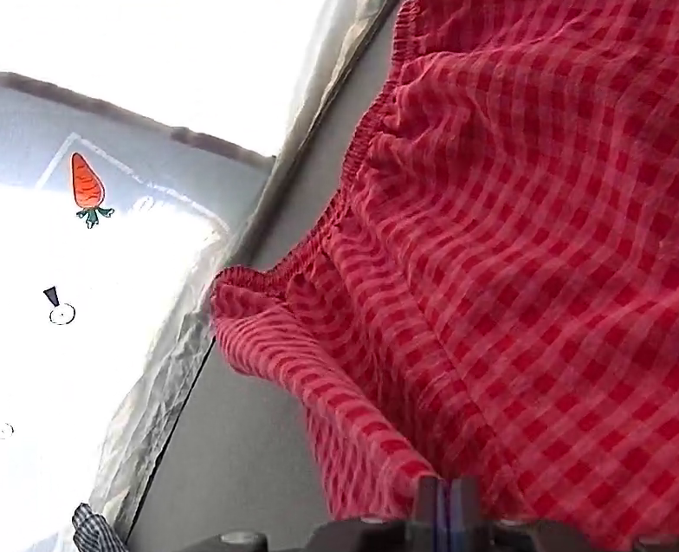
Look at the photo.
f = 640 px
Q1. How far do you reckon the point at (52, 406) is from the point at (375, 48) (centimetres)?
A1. 51

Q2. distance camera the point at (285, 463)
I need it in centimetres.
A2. 45

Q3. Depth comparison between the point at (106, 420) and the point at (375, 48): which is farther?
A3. point at (106, 420)

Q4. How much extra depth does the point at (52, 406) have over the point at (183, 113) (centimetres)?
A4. 15

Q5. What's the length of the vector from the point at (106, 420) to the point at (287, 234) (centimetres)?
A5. 35

